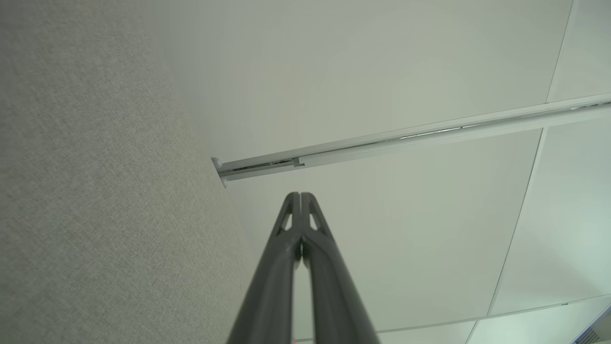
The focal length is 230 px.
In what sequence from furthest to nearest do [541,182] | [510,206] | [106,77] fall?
[510,206] > [541,182] > [106,77]

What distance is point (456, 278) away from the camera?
3.461 feet

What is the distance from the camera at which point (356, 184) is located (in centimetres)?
79.5

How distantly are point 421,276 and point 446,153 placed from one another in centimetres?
60.6

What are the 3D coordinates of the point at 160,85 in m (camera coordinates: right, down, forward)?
(-0.194, -0.128, 0.303)

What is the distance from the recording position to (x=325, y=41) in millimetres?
593

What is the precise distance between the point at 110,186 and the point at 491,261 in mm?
1329

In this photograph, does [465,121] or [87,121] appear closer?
[87,121]

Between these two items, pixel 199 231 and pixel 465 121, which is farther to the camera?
pixel 465 121

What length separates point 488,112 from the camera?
2.263ft

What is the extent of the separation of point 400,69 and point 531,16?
1.139 ft

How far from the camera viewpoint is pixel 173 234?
0.854 feet

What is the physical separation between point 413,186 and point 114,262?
81.7cm

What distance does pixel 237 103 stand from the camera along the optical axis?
2.178ft

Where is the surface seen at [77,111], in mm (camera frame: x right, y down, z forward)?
(-181, -56, 175)

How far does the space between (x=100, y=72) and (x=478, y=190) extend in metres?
1.023

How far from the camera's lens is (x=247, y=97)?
0.655 meters

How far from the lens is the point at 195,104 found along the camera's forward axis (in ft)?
2.161

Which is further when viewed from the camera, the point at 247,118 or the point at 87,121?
the point at 247,118

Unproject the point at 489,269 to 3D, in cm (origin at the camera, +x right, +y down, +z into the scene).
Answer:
(83.6, 39.8, 103.0)

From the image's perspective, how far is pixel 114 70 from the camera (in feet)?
0.732

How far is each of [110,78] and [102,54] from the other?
0.024 meters

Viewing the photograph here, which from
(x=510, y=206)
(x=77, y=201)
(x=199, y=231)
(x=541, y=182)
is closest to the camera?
(x=77, y=201)
